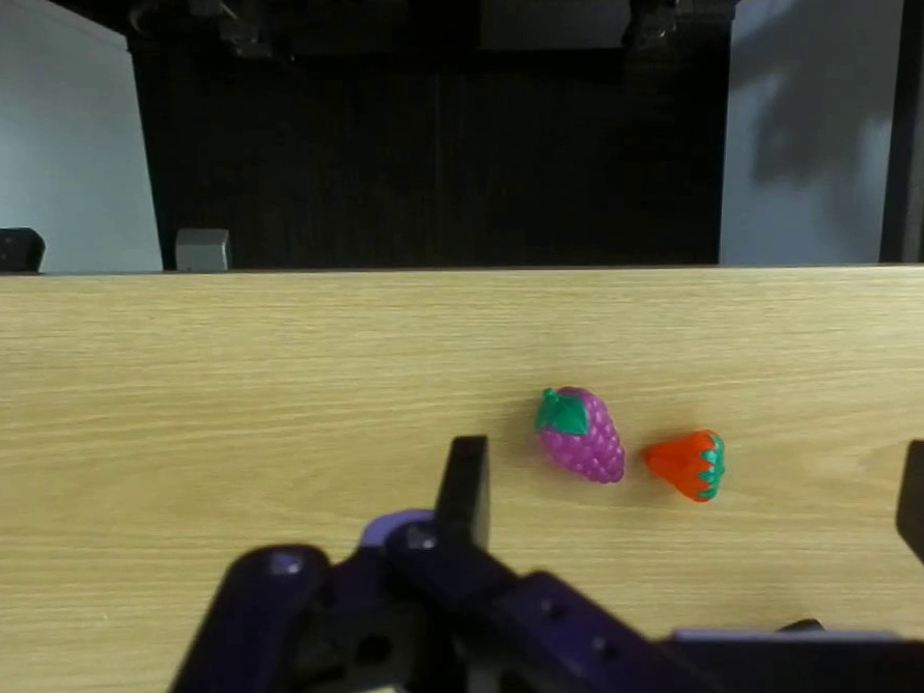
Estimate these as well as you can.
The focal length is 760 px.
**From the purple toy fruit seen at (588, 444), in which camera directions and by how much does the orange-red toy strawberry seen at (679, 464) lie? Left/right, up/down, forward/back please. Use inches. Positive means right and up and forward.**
(2, -1, 1)

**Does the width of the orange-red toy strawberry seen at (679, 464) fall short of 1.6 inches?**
No.

